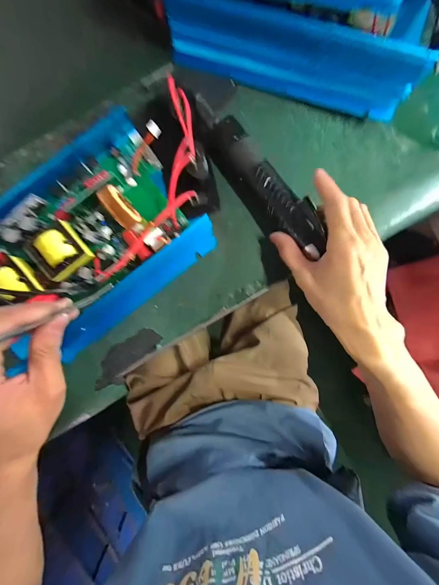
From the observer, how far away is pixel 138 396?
445mm

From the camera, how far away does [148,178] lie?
0.841ft

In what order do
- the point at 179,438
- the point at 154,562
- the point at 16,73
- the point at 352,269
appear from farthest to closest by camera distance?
the point at 16,73, the point at 179,438, the point at 154,562, the point at 352,269

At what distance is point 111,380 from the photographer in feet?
0.92

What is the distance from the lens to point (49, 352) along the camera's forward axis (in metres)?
0.19

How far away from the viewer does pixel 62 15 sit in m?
0.69

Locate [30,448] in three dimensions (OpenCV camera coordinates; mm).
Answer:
(-154, 127, 189)

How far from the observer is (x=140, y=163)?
9.99 inches

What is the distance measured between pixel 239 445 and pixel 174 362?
0.594ft

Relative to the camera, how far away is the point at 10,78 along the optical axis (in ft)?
2.47

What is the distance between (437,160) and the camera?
27.7 centimetres

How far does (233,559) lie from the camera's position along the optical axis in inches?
8.73

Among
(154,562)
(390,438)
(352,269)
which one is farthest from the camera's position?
(390,438)

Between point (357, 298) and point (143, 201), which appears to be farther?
point (143, 201)

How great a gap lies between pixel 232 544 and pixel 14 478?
213 millimetres

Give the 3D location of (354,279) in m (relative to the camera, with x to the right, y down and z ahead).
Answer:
(0.118, -0.012, 0.202)

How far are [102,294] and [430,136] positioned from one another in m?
0.41

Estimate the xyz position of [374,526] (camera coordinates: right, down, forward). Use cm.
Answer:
(14.0, 21.2, 21.1)

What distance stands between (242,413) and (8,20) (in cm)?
120.4

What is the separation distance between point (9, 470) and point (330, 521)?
29.3 centimetres

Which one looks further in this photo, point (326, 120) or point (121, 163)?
point (326, 120)

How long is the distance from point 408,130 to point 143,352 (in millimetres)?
417
